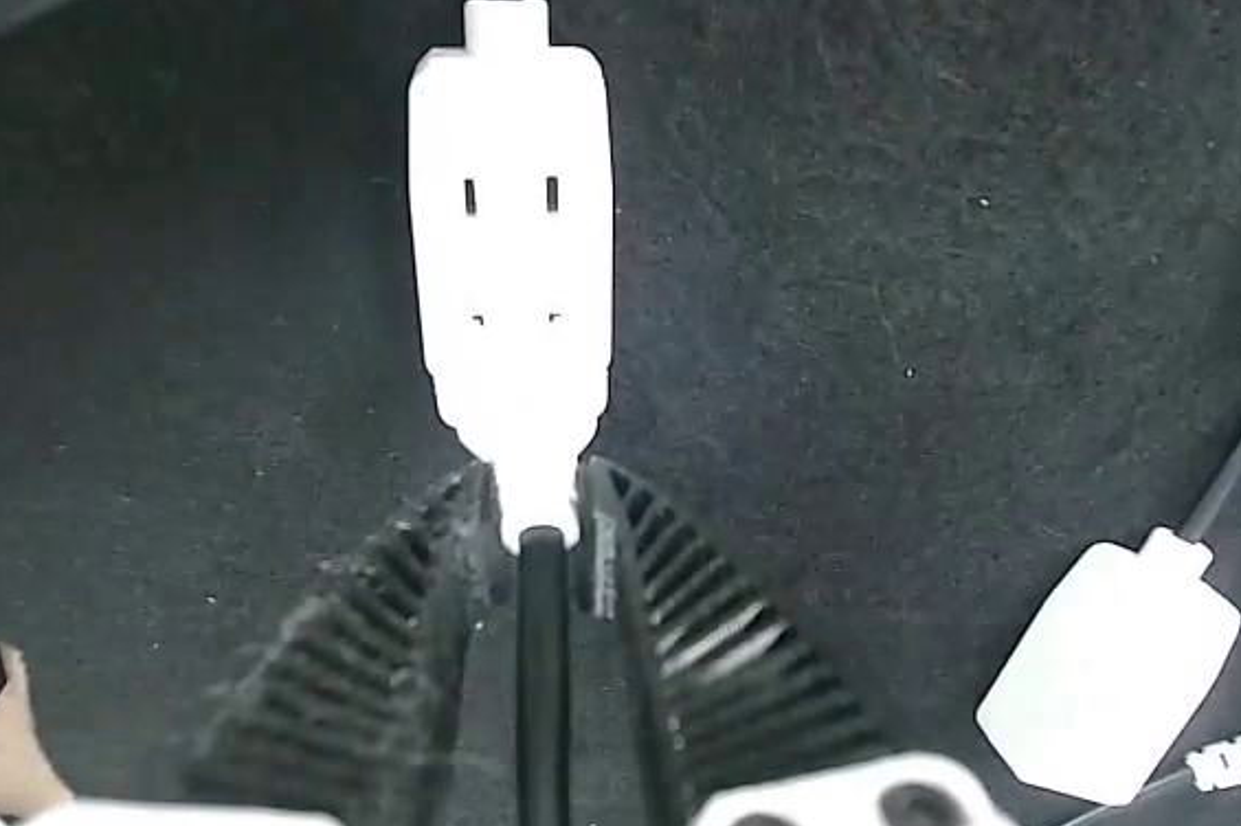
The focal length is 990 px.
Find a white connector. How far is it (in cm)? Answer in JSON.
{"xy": [506, 113], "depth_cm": 13.2}
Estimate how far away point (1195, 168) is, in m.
0.170
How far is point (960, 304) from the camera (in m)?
0.177
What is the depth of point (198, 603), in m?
0.191
